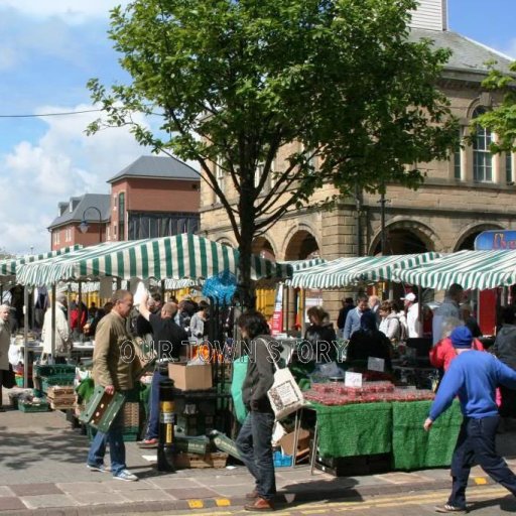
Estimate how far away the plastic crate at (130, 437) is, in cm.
1135.2
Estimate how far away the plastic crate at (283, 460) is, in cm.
996.1
